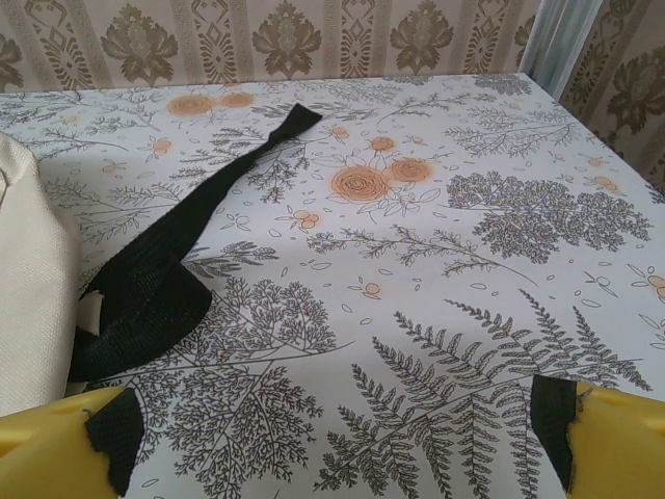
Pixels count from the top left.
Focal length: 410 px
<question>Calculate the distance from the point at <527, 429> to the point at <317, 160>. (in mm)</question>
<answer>The real-world distance between the point at <527, 429> and the point at <317, 160> is approximately 216 mm.</answer>
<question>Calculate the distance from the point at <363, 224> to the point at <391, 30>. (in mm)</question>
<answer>The real-world distance between the point at <363, 224> and the point at <391, 30> is approximately 260 mm.</answer>
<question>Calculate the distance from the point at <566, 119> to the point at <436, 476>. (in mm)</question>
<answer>The real-world distance between the point at <566, 119> and the point at <436, 476> is approximately 334 mm.</answer>
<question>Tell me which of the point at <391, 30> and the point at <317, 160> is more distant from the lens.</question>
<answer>Out of the point at <391, 30> and the point at <317, 160>, the one further from the camera is the point at <391, 30>.</answer>
